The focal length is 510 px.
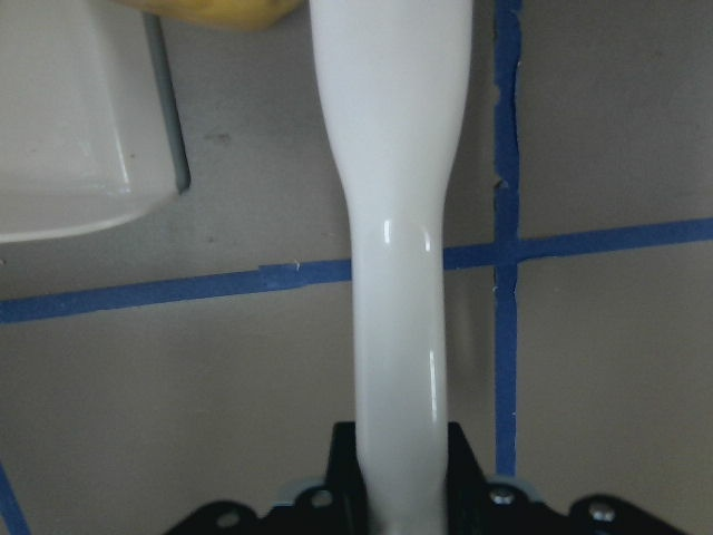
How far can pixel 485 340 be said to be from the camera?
0.758 feet

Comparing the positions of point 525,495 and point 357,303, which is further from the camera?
point 357,303

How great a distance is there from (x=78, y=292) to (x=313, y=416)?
115mm

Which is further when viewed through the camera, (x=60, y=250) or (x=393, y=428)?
(x=60, y=250)

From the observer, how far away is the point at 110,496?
248 millimetres

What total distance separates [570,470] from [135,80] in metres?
0.263

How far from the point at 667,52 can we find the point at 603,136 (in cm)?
3.7

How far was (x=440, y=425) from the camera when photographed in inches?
5.17

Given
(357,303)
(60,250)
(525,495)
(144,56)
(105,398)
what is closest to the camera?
(525,495)

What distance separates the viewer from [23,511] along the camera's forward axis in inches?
9.78

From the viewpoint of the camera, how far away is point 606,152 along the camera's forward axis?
206 mm

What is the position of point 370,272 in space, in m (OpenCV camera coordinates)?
(0.002, 0.002, 0.131)

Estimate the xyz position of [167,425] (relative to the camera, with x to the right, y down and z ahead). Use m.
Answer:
(-0.090, 0.074, 0.236)

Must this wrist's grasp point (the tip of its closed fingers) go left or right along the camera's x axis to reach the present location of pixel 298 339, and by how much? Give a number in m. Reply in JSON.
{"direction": "left", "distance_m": 0.039}

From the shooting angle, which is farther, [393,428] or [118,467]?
[118,467]

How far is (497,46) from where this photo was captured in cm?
19.0

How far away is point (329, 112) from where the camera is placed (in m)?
0.134

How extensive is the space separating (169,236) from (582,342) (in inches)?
7.29

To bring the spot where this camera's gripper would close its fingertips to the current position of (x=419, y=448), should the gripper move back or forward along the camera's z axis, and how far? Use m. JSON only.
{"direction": "back", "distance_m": 0.031}

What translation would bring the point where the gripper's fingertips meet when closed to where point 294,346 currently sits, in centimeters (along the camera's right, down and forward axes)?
(-4.1, -2.4, 6.7)

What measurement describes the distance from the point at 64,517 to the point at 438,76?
269mm

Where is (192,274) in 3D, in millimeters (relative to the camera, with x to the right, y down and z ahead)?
(-70, 4, 212)

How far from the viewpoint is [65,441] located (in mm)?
236

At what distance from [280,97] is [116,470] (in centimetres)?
18.9

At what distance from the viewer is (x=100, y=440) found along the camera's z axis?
9.33 inches

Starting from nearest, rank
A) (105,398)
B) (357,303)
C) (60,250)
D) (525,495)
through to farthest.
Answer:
(525,495) < (357,303) < (60,250) < (105,398)

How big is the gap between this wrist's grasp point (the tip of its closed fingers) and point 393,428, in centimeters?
3.7
